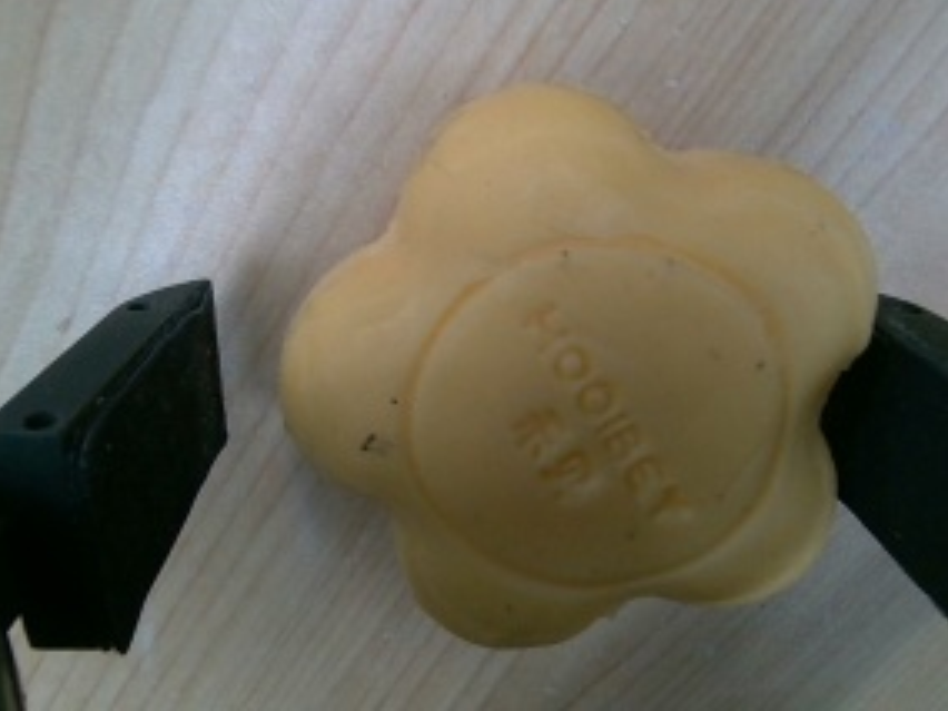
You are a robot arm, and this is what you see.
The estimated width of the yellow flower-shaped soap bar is 6 centimetres.
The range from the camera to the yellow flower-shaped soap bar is 7 centimetres.
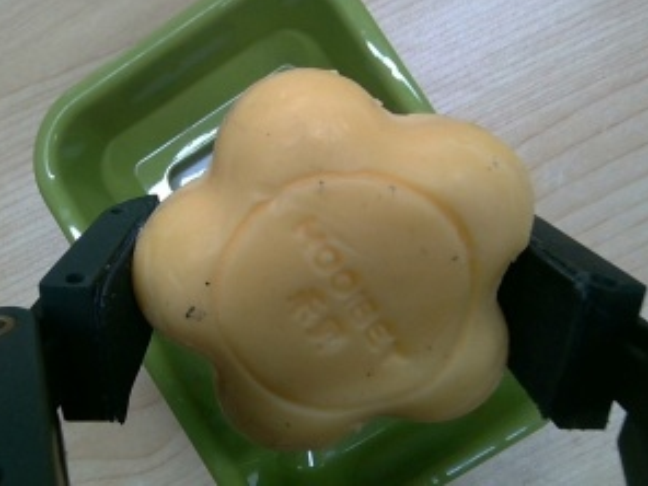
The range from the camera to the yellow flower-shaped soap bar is 6 centimetres.
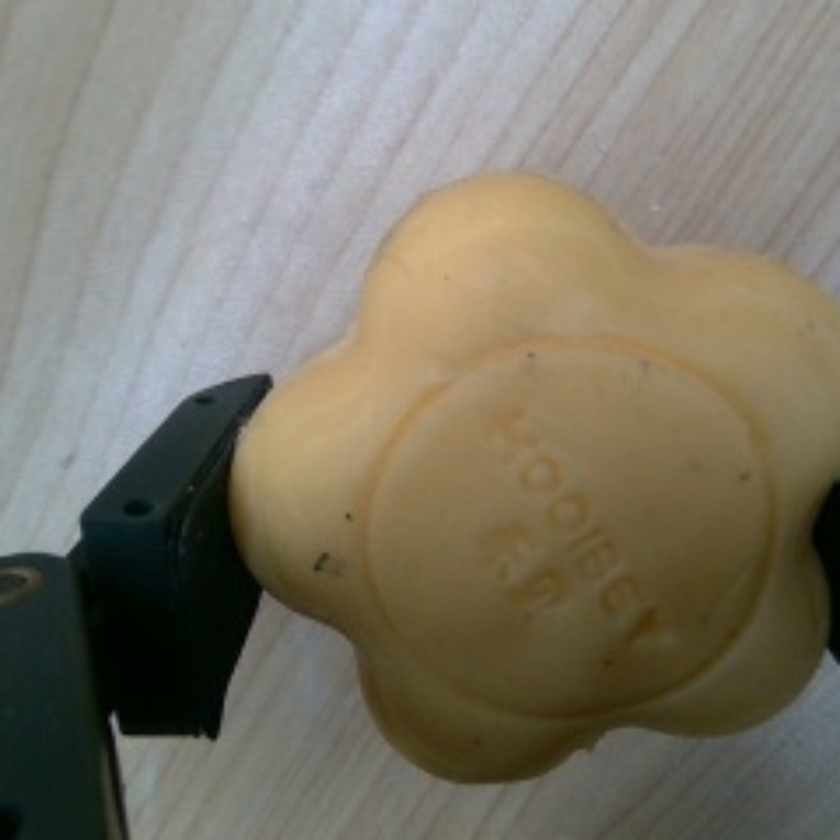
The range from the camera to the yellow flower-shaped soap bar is 6 centimetres.
